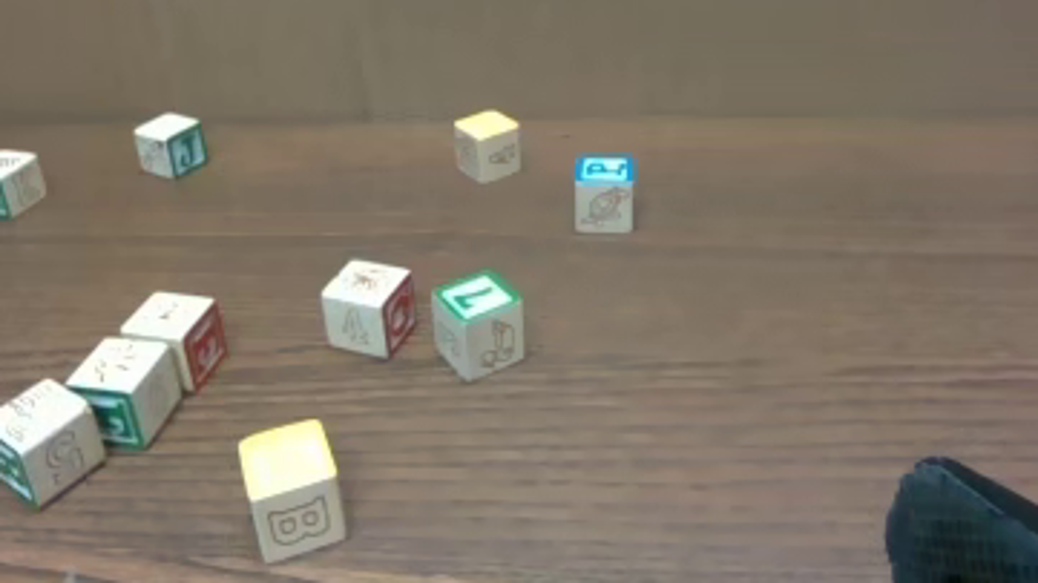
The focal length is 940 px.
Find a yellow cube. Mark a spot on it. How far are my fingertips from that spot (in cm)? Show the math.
Where the fingertips would meet: pixel (444, 502), depth ≈ 9.5 cm
Yellow cube: pixel (288, 483), depth ≈ 30.6 cm
Ahead = object depth − fingertip depth = 30.6 − 9.5 = 21.1 cm
Right of the fingertips ≈ -5.2 cm
Down from the fingertips ≈ 7.2 cm
Distance = √(ahead² + right² + down²) = √(21.1² + (-5.2)² + 7.2²) = 22.9 cm
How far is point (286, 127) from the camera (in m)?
0.651
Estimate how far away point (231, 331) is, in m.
0.437
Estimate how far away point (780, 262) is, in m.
0.454
